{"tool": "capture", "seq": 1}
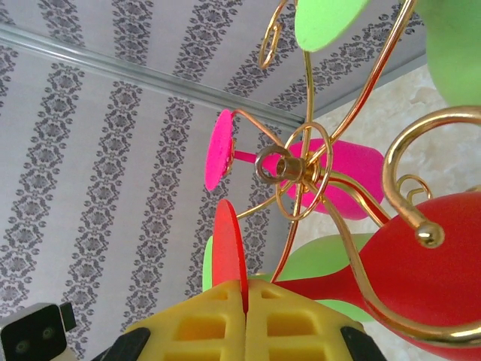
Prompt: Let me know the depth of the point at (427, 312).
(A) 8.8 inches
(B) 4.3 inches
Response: B

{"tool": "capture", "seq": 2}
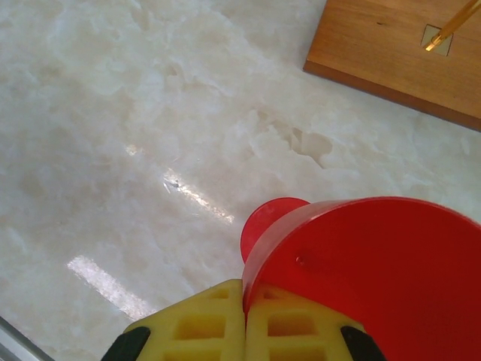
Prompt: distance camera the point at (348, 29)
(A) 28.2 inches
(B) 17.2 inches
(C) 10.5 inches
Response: C

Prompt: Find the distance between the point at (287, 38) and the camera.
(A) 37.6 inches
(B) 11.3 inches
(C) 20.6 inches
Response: B

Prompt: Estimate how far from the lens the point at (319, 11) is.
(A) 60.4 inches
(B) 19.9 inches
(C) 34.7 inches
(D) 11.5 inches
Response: D

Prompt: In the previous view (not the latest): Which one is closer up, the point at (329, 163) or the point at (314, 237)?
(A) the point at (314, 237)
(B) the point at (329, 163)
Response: B

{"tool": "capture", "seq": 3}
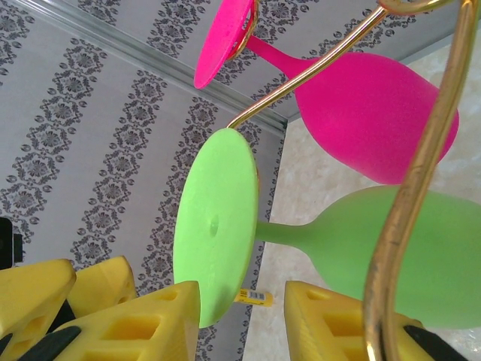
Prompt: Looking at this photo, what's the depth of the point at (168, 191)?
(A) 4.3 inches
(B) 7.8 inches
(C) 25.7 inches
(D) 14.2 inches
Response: C

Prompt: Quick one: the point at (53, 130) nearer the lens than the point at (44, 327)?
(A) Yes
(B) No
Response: B

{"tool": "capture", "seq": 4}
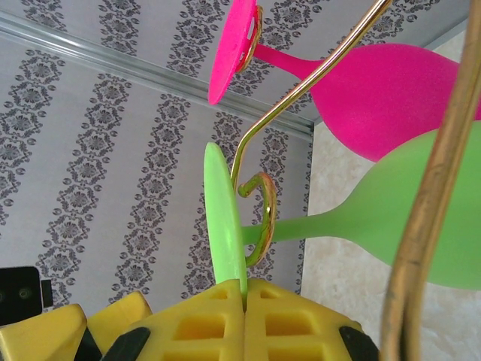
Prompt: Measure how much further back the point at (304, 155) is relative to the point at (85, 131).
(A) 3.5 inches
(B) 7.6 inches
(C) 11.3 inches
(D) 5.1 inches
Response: B

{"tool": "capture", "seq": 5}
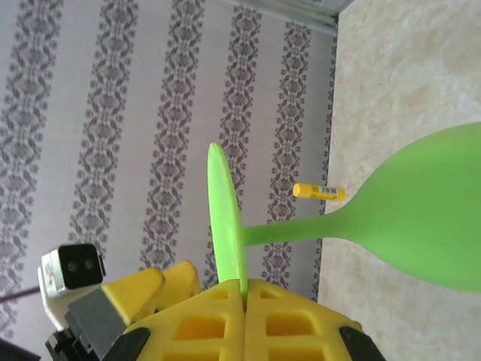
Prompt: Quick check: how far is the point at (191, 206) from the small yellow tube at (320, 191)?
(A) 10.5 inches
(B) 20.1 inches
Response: A

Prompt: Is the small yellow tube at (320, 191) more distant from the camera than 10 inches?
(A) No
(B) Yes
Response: B

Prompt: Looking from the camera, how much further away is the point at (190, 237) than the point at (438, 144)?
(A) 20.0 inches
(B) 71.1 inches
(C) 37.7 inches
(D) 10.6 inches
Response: A

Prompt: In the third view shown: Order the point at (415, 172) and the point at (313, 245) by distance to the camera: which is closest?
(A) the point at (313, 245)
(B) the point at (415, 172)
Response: B

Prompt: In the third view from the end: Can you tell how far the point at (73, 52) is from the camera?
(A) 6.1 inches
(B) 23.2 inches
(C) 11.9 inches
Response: B

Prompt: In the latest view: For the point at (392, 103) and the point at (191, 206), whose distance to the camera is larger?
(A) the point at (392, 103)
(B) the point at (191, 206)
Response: B

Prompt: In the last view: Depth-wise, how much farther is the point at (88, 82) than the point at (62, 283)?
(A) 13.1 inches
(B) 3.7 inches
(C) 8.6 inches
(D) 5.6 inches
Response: A

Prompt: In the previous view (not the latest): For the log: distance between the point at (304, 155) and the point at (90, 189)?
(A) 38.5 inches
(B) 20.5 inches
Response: B

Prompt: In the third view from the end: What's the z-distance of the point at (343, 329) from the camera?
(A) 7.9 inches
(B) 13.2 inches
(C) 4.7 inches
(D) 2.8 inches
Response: D

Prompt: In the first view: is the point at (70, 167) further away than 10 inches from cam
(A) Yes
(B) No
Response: A

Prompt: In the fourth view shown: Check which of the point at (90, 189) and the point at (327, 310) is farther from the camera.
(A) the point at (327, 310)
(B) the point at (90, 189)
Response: B

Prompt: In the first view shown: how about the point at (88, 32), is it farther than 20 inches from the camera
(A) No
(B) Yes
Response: B

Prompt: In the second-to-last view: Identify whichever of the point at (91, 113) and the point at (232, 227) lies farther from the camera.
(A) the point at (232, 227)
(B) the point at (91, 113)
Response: B

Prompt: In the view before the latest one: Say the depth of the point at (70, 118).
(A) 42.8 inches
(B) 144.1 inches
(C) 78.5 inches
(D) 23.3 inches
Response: D

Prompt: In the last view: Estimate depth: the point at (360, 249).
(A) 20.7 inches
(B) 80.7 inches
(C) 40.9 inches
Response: A

